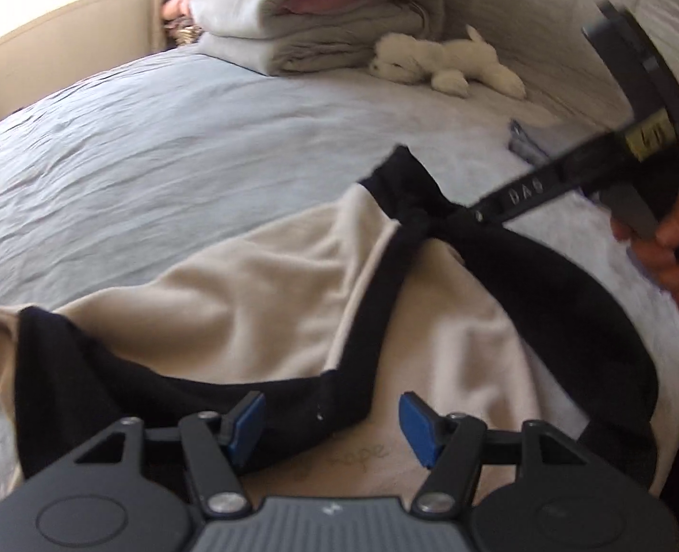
From the camera's point of view, is the cream-and-black garment located at column 264, row 293 more than 0.4 meters away?
(A) No
(B) Yes
Answer: (A)
Pixel column 308, row 171 and pixel column 426, row 372: which is further from the camera?
(A) pixel column 308, row 171
(B) pixel column 426, row 372
Answer: (A)
Find the depth of pixel column 382, row 154.
(A) 0.202 meters
(B) 0.792 meters
(C) 0.400 meters
Answer: (C)
what depth is pixel column 572, row 83 at
(A) 0.568 meters
(B) 0.893 meters
Answer: (A)
More than 0.26 meters between the camera and pixel column 351, row 106?
(A) Yes
(B) No
Answer: (A)
Estimate the real-world distance between the cream-and-black garment located at column 264, row 293 and pixel column 308, row 171.
(A) 0.190 meters
(B) 0.338 meters
Answer: (A)
